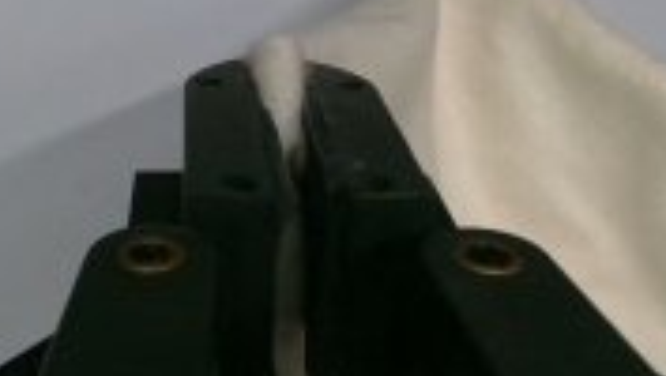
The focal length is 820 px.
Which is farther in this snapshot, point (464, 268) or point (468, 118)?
point (468, 118)

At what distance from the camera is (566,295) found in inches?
2.87

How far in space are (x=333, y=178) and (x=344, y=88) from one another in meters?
0.03

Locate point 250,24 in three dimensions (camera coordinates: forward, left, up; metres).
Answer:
(0.192, 0.020, 0.039)

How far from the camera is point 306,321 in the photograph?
0.10 m

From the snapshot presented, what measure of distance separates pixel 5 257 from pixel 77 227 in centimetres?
1.5

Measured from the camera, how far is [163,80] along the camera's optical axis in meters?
0.18

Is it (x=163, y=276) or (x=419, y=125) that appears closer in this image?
(x=163, y=276)

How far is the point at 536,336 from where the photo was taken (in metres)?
0.07

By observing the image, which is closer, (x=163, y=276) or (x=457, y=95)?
(x=163, y=276)

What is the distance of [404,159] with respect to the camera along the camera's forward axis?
9.0cm

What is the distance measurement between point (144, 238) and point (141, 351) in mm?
16

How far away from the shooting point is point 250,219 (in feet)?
0.27

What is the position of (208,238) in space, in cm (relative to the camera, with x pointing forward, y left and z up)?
(8.3, 1.3, -0.5)

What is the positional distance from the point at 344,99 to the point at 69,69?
9.5 cm

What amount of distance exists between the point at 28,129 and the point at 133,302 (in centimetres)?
11.4

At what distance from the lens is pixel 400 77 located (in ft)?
0.53

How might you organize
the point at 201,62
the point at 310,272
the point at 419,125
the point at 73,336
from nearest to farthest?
the point at 73,336 < the point at 310,272 < the point at 419,125 < the point at 201,62

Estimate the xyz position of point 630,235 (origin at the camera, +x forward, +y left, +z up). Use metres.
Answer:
(0.173, -0.058, -0.009)

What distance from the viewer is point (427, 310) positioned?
0.08 m

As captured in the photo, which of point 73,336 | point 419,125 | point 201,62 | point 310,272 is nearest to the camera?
point 73,336

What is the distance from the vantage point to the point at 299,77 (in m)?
0.12

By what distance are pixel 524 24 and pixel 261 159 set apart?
0.10 m
